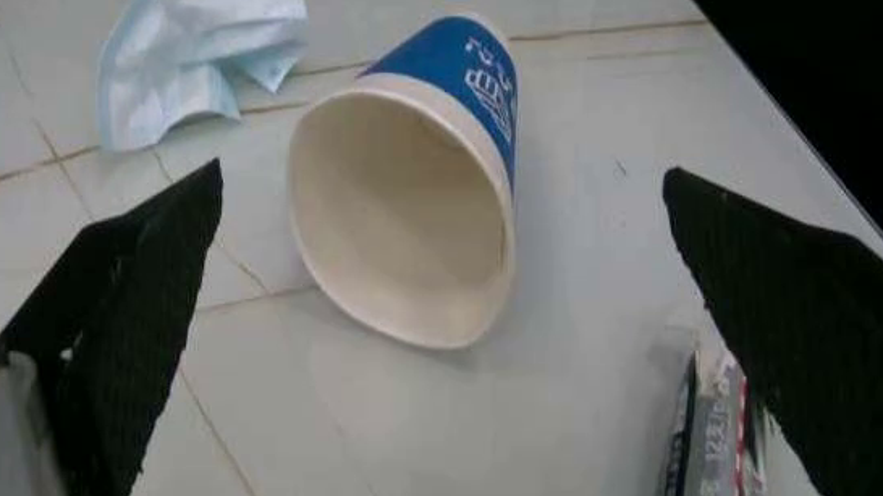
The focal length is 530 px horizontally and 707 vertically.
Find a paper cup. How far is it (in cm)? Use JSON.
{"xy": [380, 222], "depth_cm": 23.4}
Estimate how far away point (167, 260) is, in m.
0.093
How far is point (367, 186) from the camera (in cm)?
22.9
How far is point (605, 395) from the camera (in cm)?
20.2
